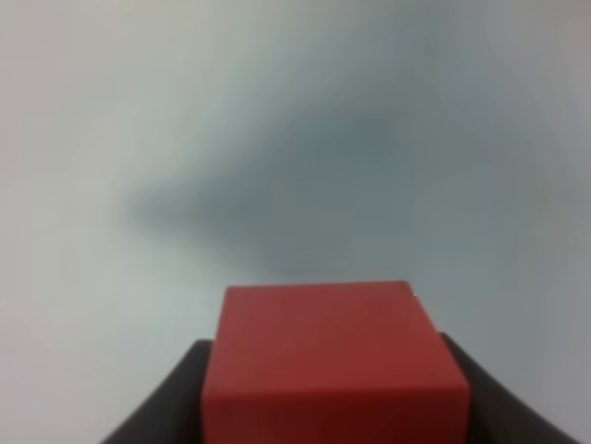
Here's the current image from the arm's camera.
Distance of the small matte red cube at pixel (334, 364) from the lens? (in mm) About 106 millimetres.
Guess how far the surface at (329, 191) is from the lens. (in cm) About 16.7 centimetres.
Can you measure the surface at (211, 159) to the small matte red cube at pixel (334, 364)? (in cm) About 7.9 centimetres.
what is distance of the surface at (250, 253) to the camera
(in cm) About 17.1 centimetres.
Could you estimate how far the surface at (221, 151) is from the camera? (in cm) About 16.2 centimetres.
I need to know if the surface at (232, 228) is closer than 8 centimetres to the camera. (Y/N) N.
